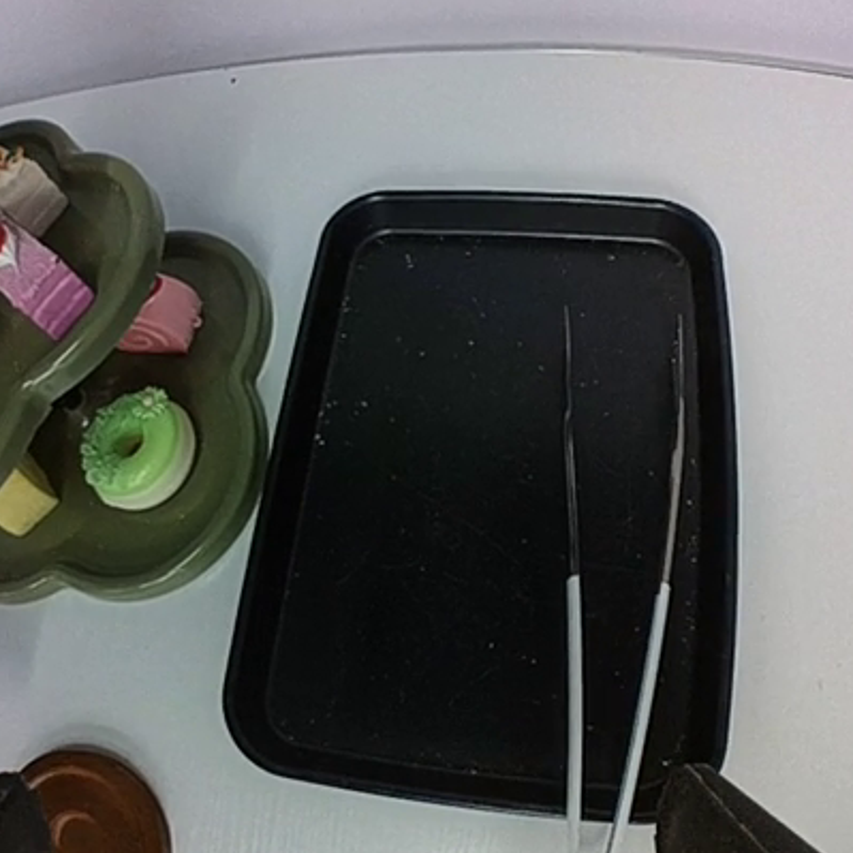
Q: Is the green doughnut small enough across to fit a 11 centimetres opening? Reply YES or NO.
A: YES.
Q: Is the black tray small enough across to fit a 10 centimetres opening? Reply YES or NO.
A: NO.
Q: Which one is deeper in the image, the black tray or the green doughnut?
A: The green doughnut.
